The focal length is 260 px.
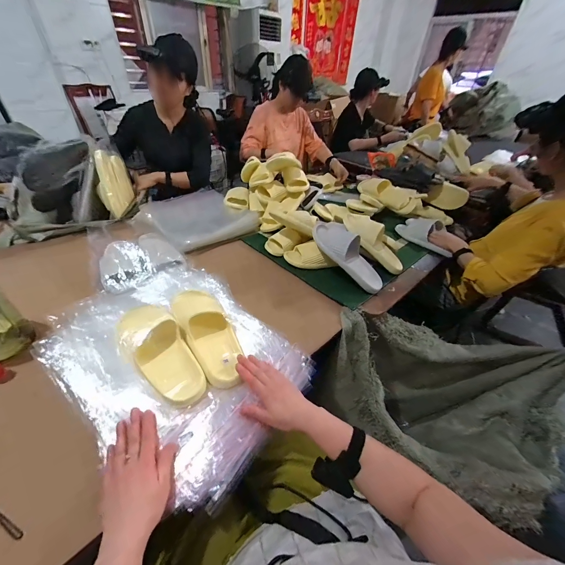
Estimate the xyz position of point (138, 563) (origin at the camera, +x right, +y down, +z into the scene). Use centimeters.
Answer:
(-17.5, 34.2, 31.3)

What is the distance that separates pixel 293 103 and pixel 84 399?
1.748m

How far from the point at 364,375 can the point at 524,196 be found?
3.918 feet

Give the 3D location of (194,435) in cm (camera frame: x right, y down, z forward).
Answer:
(-15.0, 26.2, 43.9)

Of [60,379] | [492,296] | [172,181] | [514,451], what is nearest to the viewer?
[60,379]

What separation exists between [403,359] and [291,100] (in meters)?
1.546

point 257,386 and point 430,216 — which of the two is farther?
point 430,216

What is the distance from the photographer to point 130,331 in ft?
1.670

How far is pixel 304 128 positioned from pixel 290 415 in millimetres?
1790

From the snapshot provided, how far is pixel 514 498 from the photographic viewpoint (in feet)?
1.420

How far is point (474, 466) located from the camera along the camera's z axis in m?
0.495

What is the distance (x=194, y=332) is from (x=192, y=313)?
0.051 meters

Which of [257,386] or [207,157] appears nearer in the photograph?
[257,386]

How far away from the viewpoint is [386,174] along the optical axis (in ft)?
4.986

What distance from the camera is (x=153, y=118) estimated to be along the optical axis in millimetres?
1262

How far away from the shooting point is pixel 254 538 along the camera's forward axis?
0.393 metres

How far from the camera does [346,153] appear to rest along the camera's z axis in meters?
1.963

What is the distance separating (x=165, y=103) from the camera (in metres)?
1.230

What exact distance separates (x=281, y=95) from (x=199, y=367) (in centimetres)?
165.9

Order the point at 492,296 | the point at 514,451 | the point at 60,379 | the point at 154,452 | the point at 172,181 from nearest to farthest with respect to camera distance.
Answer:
1. the point at 154,452
2. the point at 60,379
3. the point at 514,451
4. the point at 492,296
5. the point at 172,181

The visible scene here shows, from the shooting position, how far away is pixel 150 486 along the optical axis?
0.366 meters

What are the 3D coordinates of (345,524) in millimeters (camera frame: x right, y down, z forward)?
(104, 400, 425)

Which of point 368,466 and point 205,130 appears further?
point 205,130
